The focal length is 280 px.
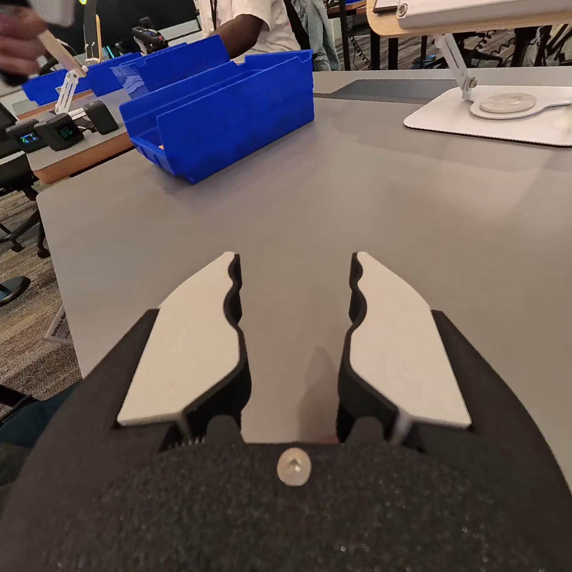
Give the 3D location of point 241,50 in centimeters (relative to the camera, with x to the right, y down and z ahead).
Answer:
(-16.7, -89.7, 102.0)

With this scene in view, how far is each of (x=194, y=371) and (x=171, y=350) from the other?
0.010 metres

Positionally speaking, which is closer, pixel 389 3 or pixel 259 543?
pixel 259 543

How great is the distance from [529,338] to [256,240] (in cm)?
24.0

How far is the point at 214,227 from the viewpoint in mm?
339

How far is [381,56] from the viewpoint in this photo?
2973mm

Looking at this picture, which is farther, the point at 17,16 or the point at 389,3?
the point at 389,3

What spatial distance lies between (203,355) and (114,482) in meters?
0.030

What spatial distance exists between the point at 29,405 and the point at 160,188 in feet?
1.190

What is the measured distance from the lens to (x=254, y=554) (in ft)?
0.137

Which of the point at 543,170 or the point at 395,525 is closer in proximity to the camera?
the point at 395,525

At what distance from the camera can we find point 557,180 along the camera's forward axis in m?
0.247

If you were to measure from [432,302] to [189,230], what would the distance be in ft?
0.927

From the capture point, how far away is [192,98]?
53.7 centimetres

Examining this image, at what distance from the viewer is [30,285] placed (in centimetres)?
178.3

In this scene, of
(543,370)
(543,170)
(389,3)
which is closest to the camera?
(543,370)

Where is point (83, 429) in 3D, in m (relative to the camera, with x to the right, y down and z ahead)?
(-0.042, 0.030, 0.061)

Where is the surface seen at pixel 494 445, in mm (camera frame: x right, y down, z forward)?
(42, 32, 56)

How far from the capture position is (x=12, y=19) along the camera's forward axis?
274mm

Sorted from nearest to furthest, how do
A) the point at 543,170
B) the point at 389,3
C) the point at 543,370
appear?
the point at 543,370, the point at 543,170, the point at 389,3

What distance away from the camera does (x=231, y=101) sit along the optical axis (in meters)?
0.395

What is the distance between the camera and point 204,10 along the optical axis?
46.33 inches
